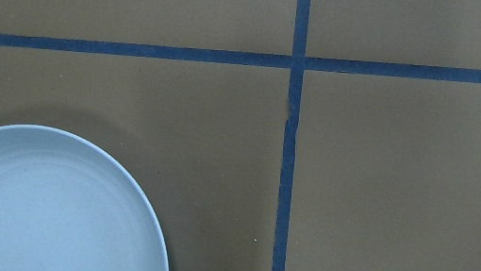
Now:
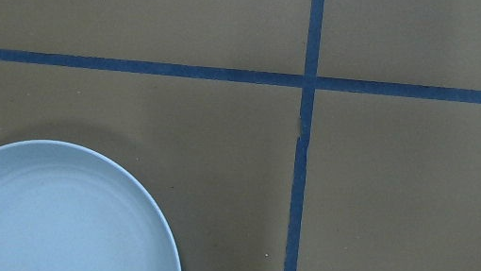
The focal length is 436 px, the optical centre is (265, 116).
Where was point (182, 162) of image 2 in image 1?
[168, 147]
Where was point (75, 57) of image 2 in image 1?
[57, 39]
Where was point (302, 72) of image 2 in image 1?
[290, 52]
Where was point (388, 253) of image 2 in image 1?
[379, 237]
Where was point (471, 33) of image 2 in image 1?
[464, 10]
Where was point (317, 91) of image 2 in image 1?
[306, 71]
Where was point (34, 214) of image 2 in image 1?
[18, 201]
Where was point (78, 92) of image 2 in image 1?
[61, 75]
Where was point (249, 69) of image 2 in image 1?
[236, 50]
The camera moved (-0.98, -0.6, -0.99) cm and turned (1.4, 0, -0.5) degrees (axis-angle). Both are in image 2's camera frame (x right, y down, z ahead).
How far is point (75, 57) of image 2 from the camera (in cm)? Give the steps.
In image 1: (57, 39)
Lens distortion: small
Corrected for the turn = (57, 39) rotated by (-1.4, 0, 0.5) degrees = (58, 48)
Shift in x = 58 - 75 = -17 px
Pixels from centre = 58 - 265 = -207 px
Depth = (focal length * move right - pixels from centre * move ahead) / shift = (436 * (-0.98) - (-207) * (-0.99)) / (-17) = (-427.28 - 204.93) / (-17) = -632.21 / (-17) = 37.2 cm
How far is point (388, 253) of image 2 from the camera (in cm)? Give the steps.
In image 1: (379, 237)
Lens distortion: small
Corrected for the turn = (379, 237) rotated by (-1.4, 0, 0.5) degrees = (379, 250)
Shift in x = 379 - 388 = -9 px, too small to triangulate
Estimated depth ~ 34.4 cm
